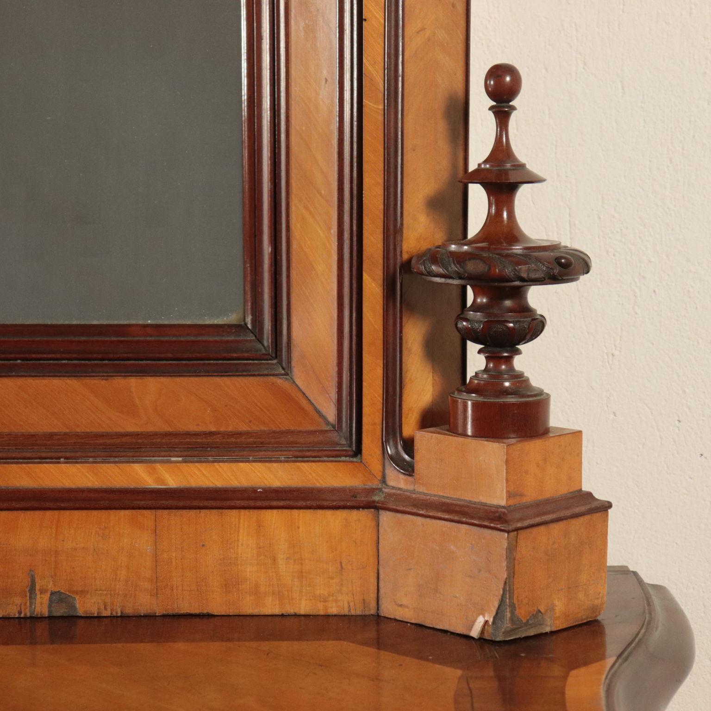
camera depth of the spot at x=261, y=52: 957 mm
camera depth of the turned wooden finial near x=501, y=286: 913 mm
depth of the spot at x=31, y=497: 957 mm
